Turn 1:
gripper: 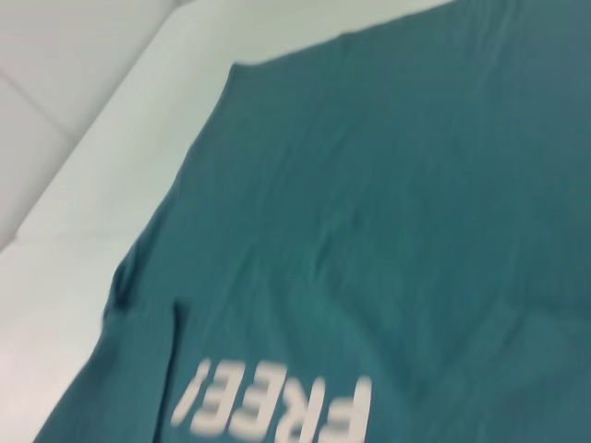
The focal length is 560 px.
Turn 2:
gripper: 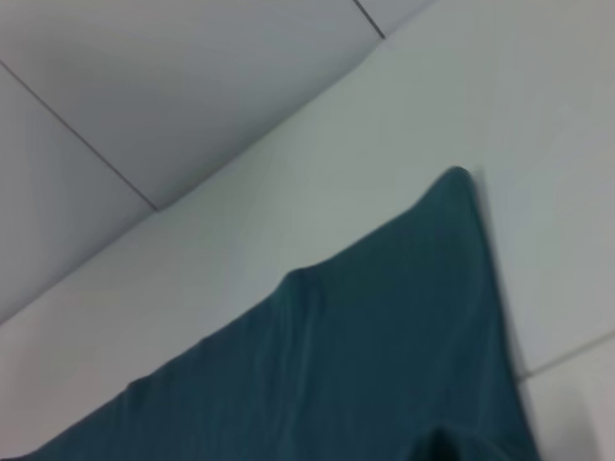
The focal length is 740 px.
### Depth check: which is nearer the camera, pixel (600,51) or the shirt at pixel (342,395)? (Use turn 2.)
The shirt at pixel (342,395).

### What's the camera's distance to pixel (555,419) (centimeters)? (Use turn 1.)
30.3 cm.

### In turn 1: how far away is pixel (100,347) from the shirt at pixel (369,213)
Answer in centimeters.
29.3 cm.

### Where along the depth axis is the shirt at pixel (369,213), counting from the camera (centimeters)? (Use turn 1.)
47.9 cm.

